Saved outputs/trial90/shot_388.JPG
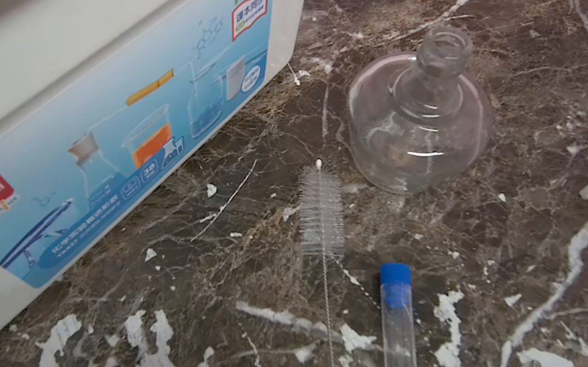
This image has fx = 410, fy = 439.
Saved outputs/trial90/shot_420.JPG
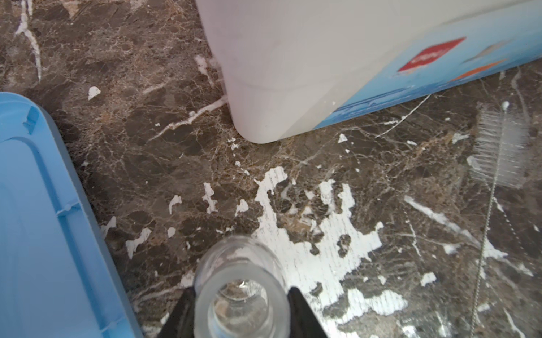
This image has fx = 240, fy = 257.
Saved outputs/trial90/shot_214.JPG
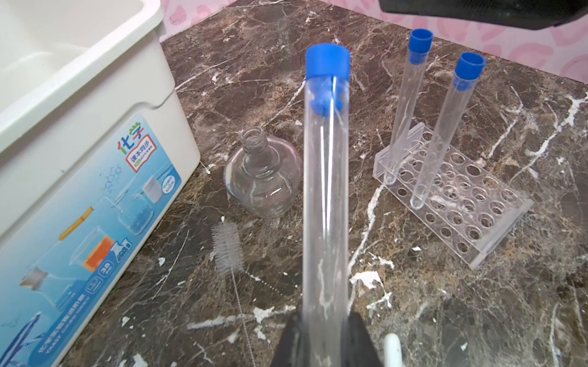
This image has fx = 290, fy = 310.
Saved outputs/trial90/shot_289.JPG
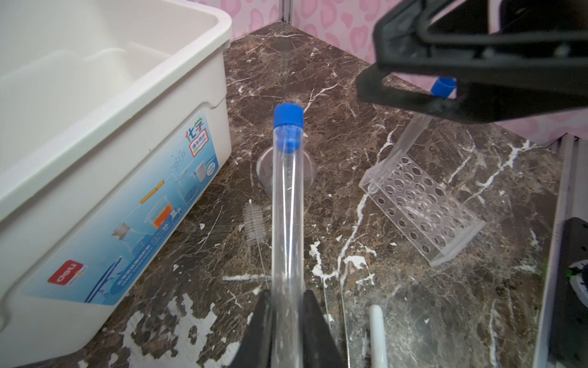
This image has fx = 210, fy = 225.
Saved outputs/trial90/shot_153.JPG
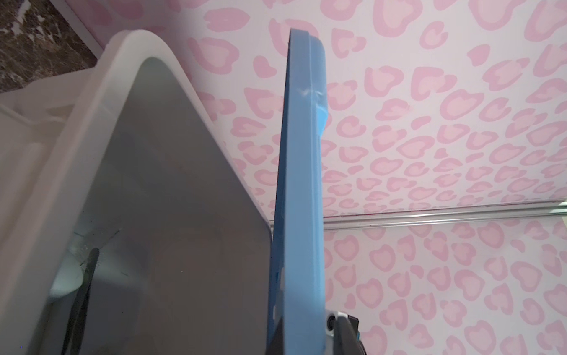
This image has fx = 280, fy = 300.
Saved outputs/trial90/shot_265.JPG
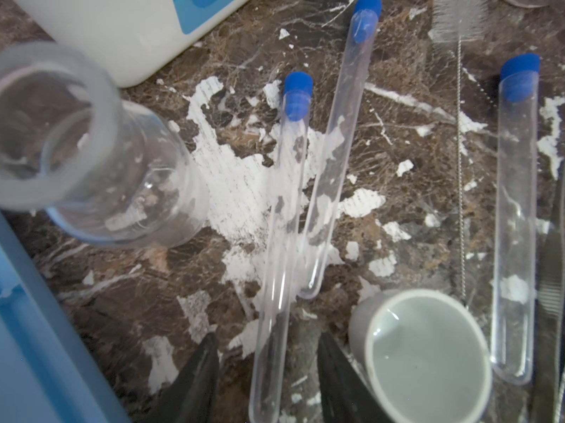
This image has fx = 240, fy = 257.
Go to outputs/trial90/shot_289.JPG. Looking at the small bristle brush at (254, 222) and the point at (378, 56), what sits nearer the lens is the point at (378, 56).
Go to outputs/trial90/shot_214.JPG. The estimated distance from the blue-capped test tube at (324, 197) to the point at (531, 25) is 12cm.
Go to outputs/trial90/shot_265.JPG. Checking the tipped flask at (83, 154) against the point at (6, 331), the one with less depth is the tipped flask at (83, 154).
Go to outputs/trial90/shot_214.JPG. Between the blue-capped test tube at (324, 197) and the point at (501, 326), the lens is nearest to the blue-capped test tube at (324, 197).
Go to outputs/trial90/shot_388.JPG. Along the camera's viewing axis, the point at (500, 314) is 24cm out.
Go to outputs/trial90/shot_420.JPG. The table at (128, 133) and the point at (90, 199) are 5cm apart.
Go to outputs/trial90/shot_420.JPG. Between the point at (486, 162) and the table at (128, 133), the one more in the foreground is the table at (128, 133).
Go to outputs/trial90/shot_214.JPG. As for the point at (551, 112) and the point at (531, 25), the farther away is the point at (551, 112).
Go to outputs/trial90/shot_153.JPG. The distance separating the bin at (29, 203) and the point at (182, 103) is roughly 11cm.
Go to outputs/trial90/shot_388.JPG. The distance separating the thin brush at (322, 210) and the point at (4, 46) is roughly 17cm.
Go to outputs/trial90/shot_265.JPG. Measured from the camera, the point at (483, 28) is 16cm away.
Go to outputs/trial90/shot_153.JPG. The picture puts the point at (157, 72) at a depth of 17cm.
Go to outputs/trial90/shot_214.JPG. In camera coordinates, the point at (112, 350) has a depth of 27cm.
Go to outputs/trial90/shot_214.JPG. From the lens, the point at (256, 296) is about 27cm away.
